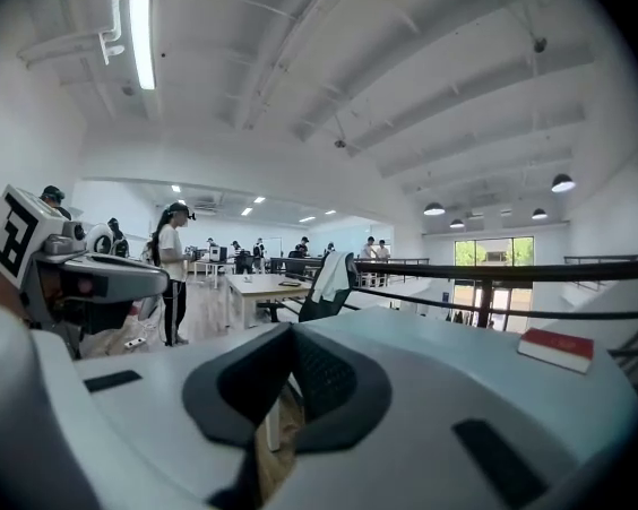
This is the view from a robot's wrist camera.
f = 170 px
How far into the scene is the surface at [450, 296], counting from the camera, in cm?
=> 523.6 cm.
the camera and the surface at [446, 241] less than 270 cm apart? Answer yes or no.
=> No.
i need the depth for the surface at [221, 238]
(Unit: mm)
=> 4994 mm.
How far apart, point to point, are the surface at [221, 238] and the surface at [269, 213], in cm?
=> 182.7 cm.
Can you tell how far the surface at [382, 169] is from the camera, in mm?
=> 4743 mm.
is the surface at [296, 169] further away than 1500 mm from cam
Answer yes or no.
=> Yes.
